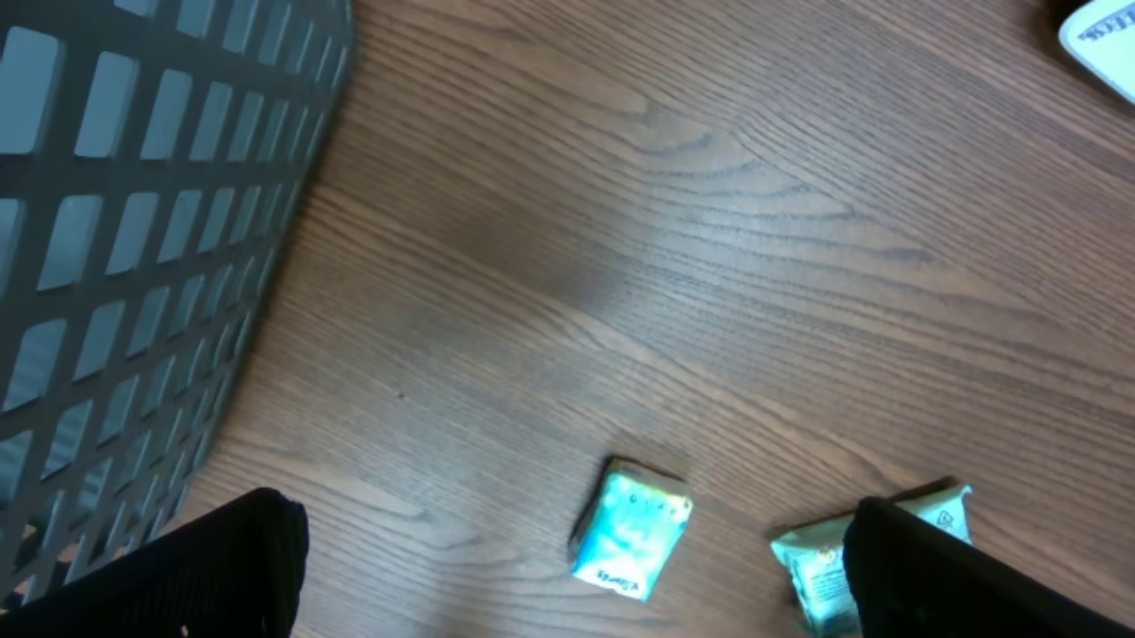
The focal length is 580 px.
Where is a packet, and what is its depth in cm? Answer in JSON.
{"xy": [632, 525], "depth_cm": 33.8}
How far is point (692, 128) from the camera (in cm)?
31.7
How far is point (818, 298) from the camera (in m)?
0.337
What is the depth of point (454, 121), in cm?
31.6
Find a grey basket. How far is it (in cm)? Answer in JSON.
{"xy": [171, 94], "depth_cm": 15.8}
